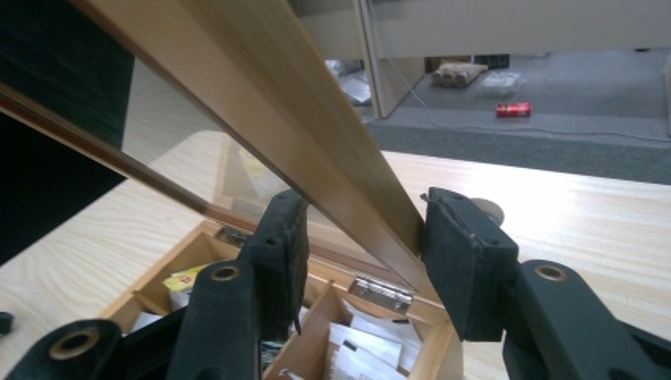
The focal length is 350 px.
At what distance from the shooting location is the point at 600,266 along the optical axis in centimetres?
26.2

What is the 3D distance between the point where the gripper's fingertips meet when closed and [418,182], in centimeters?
29.0

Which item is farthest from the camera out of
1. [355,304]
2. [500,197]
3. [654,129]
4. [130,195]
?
[654,129]

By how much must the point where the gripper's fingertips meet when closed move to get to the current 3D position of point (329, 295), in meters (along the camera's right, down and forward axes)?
(-0.012, 0.060, 0.106)

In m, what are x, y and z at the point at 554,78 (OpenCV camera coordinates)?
(1.092, -0.555, 1.697)

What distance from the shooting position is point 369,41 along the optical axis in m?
1.510

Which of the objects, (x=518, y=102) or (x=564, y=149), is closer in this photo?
(x=564, y=149)

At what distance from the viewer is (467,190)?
362 millimetres

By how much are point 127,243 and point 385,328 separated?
1.218ft

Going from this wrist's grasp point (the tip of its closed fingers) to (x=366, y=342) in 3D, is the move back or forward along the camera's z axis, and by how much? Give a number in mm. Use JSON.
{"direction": "forward", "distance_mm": 96}

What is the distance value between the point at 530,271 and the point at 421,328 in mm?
136

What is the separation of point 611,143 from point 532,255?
1.320 meters

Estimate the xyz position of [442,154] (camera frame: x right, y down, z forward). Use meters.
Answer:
(0.450, -0.149, 1.442)

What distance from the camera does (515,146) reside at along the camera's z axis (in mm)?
1377

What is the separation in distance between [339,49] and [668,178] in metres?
1.351

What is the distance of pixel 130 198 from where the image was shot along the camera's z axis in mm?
519

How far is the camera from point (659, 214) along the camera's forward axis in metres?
0.285

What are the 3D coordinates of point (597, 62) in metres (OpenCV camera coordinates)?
(1.318, -0.640, 1.713)

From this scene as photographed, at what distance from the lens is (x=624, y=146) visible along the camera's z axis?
123.1cm

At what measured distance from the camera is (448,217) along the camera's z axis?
84mm

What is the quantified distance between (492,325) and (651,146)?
1568 mm

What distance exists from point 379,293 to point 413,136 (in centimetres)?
145.7

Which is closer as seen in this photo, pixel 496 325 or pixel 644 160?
pixel 496 325

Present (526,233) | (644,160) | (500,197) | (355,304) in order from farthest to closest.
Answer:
1. (644,160)
2. (500,197)
3. (526,233)
4. (355,304)

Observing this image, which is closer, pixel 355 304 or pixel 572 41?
pixel 355 304

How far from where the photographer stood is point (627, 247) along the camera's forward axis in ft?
0.882

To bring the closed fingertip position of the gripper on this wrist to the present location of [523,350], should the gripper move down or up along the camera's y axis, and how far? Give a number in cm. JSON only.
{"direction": "down", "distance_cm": 2.5}
